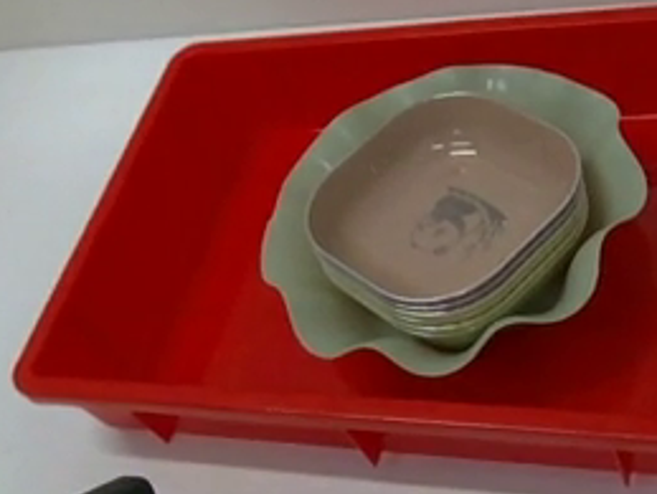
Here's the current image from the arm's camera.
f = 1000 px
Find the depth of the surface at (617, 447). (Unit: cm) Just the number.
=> 43.7
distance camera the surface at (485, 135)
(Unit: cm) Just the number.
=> 62.1
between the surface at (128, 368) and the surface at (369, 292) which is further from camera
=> surface at (128, 368)
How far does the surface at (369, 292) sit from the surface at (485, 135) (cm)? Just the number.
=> 13.7
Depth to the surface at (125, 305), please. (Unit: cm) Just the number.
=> 67.7
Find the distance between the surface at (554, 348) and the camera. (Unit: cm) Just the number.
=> 56.3
